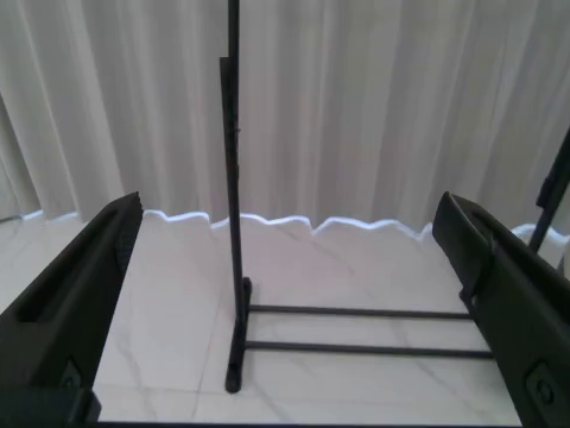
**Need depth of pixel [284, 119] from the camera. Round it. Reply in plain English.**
Pixel [284, 119] is at a depth of 1.4 m.

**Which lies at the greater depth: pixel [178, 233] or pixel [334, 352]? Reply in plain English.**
Of pixel [178, 233] and pixel [334, 352], the one sitting further away is pixel [178, 233].

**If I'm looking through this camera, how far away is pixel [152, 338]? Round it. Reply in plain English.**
By my estimate, pixel [152, 338] is 1.1 m from the camera.

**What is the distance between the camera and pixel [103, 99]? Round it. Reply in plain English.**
The estimated depth of pixel [103, 99] from the camera is 1.3 m.

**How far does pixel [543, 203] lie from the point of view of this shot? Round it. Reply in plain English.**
Pixel [543, 203] sits 0.9 m from the camera.

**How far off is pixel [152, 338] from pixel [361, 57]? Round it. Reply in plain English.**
The real-world distance between pixel [361, 57] and pixel [152, 338] is approximately 1.1 m.

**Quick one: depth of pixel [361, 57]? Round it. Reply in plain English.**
The camera is separated from pixel [361, 57] by 1.3 m.

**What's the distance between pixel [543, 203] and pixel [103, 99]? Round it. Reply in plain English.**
From pixel [543, 203] to pixel [103, 99] it is 1.4 m.

